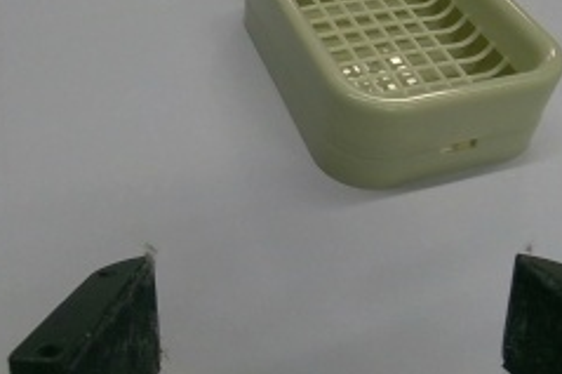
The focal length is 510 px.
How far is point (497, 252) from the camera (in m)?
0.159
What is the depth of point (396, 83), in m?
0.180
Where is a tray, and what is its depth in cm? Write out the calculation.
Pixel: (405, 71)
Opposite edges: (273, 82), (556, 82)
Size in pixels = 556 − 273 = 283 px
Physical size ≈ 9.7 cm
Distance from the camera = focal length × physical size ÷ size in pixels = 510 × 9.7 ÷ 283 = 17.5 cm
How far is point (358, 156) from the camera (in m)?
0.163
